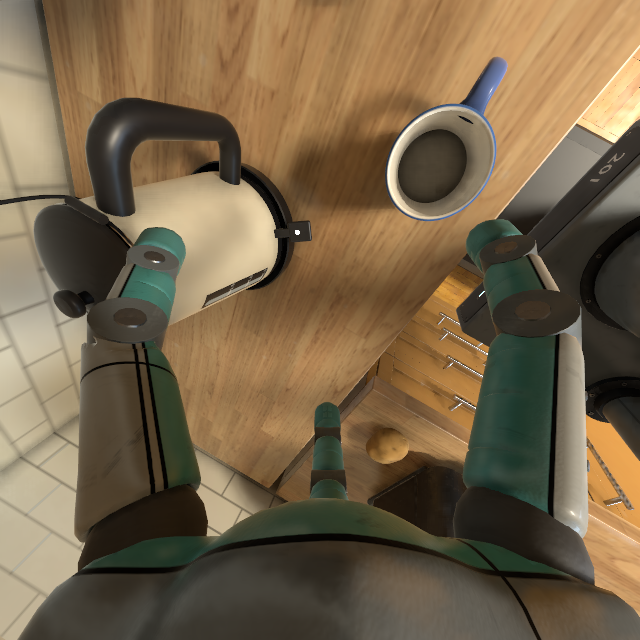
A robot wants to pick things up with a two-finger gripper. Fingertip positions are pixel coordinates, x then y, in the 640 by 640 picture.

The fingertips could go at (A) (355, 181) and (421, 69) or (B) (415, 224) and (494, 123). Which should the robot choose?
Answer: B

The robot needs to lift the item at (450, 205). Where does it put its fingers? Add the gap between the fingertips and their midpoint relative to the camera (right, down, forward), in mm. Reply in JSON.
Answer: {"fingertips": [[436, 223], [468, 102]], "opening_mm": 90, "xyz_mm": [115, -132, 220]}

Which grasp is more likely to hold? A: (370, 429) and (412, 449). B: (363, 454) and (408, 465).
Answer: A

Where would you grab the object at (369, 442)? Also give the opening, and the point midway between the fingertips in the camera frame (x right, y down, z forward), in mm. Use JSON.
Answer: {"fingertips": [[364, 437], [411, 447]], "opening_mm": 90, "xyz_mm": [131, 240, 491]}

